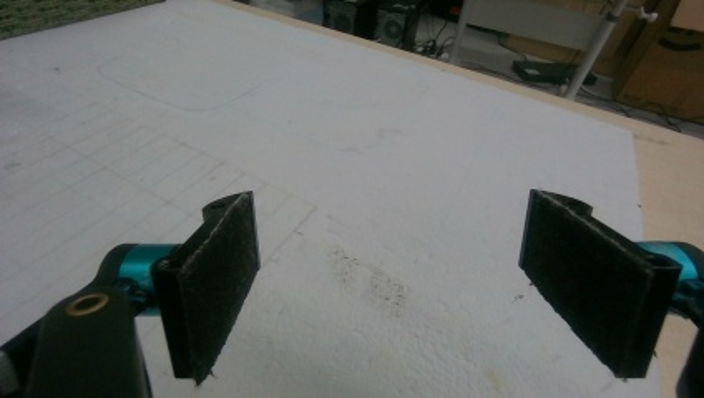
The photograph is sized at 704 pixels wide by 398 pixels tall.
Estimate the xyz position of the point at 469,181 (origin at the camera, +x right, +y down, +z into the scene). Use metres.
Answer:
(0.086, -0.013, 0.262)

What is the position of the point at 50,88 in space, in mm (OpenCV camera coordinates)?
(-253, -94, 301)

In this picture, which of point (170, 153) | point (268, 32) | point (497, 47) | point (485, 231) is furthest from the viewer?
point (497, 47)

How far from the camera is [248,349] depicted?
16.1cm

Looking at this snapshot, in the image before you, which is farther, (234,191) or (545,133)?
(545,133)

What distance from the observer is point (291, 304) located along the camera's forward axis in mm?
179

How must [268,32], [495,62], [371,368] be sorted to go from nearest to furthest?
1. [371,368]
2. [268,32]
3. [495,62]

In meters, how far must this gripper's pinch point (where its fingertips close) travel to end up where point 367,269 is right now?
0.091

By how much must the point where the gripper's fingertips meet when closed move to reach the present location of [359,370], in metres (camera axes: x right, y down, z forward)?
(-0.005, 0.068, 0.047)

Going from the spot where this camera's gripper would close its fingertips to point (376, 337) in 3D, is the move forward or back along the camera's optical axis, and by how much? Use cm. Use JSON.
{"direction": "forward", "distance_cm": 5.9}

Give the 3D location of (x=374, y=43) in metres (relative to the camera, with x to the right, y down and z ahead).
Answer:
(0.030, -0.196, 0.452)

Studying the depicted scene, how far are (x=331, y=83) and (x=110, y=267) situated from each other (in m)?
0.309

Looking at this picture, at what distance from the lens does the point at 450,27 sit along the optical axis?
2.556 meters

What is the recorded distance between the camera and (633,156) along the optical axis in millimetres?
306

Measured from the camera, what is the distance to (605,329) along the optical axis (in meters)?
0.073

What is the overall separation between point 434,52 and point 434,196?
210.9 centimetres

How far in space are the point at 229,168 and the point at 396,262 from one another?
13.0cm

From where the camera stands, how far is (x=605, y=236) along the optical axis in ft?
0.241

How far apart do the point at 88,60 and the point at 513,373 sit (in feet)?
1.416

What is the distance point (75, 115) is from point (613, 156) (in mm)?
438

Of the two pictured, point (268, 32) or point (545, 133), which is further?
point (268, 32)

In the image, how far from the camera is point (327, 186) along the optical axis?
0.801ft

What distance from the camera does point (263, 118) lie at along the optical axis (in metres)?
0.297

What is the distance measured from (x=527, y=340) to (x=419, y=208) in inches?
3.86

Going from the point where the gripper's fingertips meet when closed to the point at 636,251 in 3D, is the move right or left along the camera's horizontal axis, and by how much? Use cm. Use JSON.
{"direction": "right", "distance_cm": 4.6}

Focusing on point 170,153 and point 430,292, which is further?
point 170,153

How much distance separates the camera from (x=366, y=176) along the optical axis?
0.256 metres
